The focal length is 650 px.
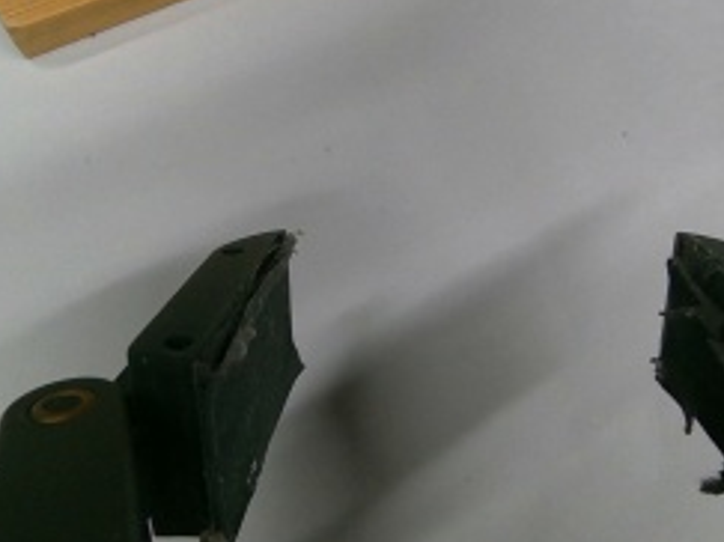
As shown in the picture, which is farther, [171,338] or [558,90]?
[558,90]

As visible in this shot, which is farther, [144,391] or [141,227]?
[141,227]

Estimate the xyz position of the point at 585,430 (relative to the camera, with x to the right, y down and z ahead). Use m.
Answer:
(0.045, 0.032, 0.126)

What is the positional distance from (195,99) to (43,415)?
3.22 inches

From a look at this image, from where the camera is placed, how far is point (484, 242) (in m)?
0.133

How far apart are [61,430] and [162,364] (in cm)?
1.1

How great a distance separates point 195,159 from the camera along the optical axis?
0.436ft

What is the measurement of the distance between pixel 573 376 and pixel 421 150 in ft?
0.185

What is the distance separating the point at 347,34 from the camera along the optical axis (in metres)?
0.140

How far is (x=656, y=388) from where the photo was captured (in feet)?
0.422

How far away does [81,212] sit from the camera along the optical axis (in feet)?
0.426

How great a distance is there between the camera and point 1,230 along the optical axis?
128mm

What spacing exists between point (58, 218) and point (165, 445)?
0.073 m

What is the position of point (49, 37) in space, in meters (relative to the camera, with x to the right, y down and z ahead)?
(-0.061, -0.046, 0.132)

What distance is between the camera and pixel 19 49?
135 millimetres

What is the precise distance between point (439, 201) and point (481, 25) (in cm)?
4.3

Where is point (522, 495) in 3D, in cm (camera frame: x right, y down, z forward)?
(3.1, 4.3, 12.4)

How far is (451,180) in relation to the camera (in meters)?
0.135

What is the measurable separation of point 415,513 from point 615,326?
5.5cm

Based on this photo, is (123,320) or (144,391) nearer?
(144,391)

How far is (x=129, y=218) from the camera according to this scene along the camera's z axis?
0.130 metres
